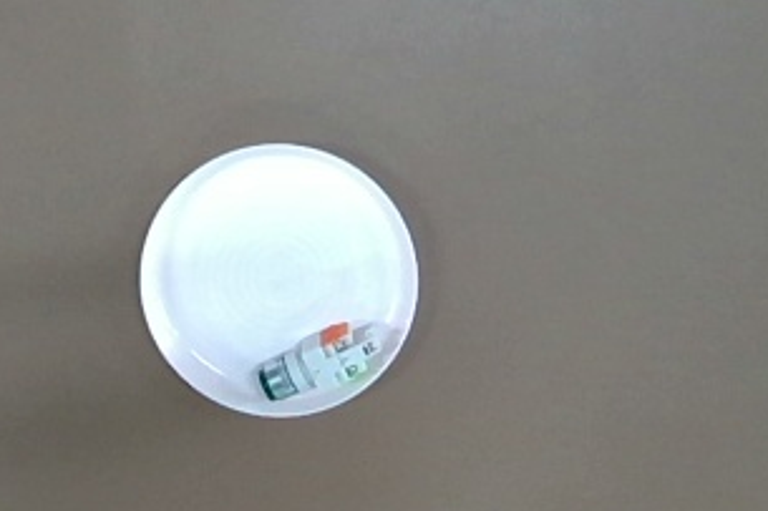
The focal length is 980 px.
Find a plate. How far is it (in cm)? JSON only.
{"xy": [275, 245], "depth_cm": 65.9}
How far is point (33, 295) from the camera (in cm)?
67.4
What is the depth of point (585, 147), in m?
0.65
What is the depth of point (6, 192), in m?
0.67
